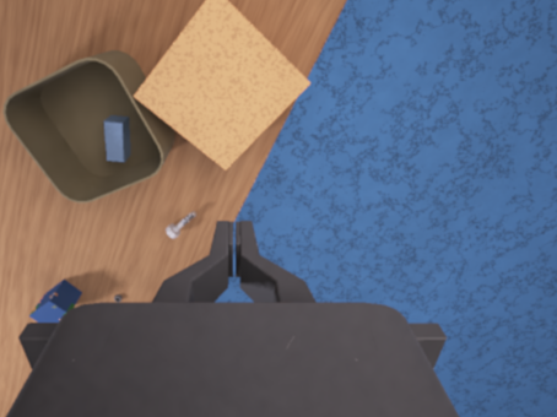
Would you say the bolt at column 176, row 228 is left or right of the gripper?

left

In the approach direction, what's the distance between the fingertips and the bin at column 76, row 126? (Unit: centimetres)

34.5 cm

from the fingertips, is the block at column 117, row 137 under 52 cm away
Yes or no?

yes

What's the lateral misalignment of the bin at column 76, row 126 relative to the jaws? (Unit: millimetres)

234 mm left

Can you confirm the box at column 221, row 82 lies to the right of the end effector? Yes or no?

no

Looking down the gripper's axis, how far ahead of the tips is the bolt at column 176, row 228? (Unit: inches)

12.9 in

